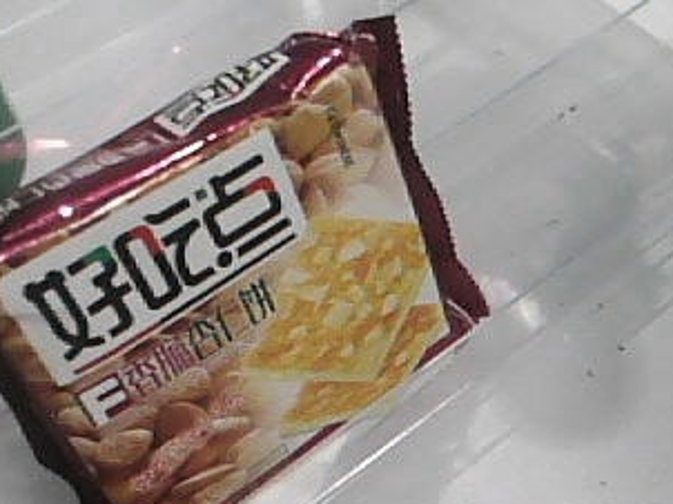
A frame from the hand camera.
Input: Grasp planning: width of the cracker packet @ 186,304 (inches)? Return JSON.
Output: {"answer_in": 5.4}
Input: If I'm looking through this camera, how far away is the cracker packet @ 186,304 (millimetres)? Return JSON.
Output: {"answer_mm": 295}
